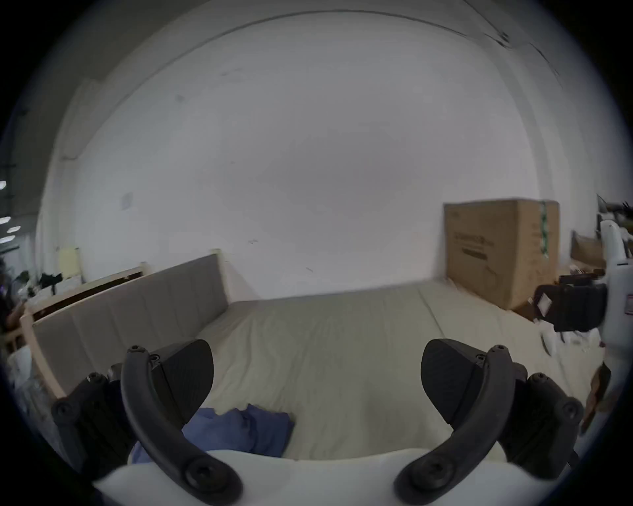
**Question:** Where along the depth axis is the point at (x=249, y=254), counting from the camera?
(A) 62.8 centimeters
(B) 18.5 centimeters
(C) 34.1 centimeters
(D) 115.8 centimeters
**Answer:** (D) 115.8 centimeters

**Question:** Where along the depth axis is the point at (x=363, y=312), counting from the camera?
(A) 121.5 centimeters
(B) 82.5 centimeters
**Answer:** (B) 82.5 centimeters

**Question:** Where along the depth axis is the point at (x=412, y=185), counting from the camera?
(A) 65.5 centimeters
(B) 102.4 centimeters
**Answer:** (B) 102.4 centimeters

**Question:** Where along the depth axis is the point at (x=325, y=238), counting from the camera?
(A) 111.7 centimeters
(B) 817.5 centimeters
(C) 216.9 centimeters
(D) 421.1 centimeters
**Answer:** (A) 111.7 centimeters

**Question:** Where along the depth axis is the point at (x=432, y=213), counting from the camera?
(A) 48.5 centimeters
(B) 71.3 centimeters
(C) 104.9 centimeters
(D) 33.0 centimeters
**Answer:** (C) 104.9 centimeters

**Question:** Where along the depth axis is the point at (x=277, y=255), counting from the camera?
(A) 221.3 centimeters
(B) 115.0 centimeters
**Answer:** (B) 115.0 centimeters

